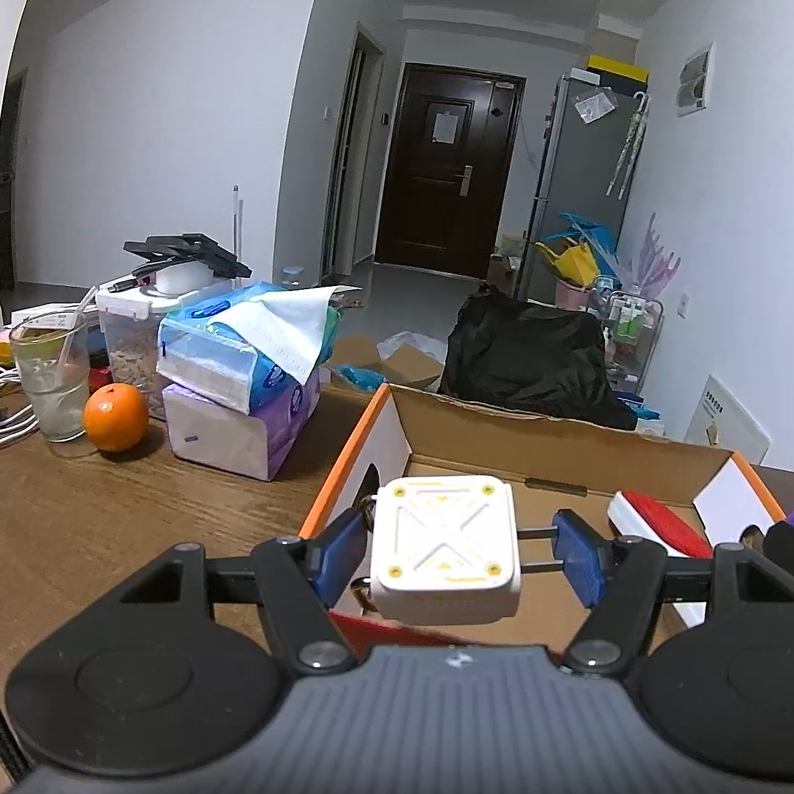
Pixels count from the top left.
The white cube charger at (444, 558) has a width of 3.9 cm.
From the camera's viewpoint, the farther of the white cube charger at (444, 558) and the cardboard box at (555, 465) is the cardboard box.
